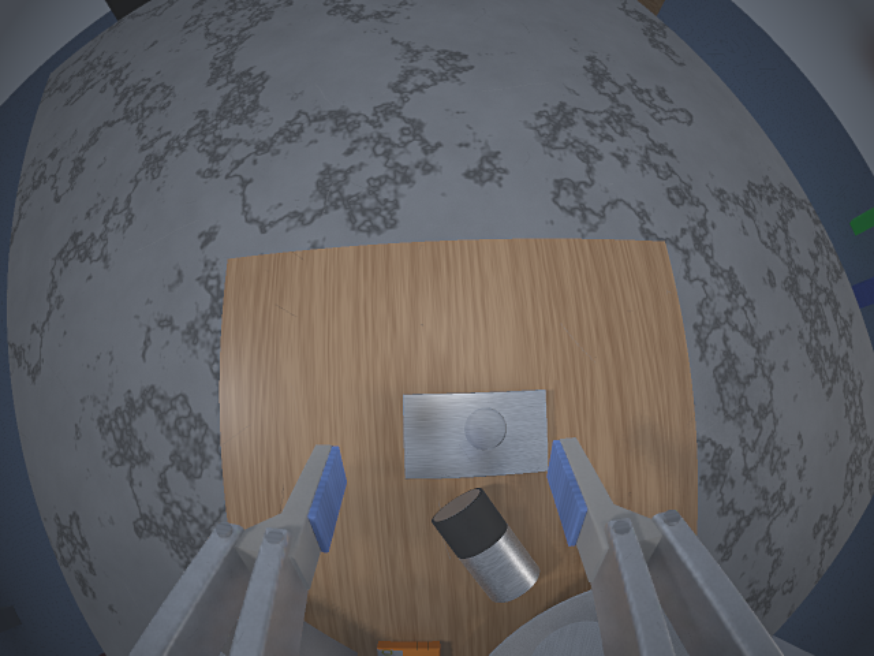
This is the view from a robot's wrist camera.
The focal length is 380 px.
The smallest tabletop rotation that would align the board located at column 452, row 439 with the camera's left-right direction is 1 deg.
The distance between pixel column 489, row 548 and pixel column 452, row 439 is 6.3 cm.
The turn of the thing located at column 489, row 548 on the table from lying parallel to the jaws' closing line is 58 deg.
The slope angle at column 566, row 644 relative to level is 0 deg.
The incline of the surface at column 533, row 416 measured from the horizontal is 0 deg.
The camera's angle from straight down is 13 deg.
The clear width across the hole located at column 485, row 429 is 2.4 cm.
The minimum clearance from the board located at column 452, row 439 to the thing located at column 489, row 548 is 0.6 cm.
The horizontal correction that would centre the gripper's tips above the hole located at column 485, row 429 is 2.8 cm.
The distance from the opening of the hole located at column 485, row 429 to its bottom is 0.4 cm.
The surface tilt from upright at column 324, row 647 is 0 deg.
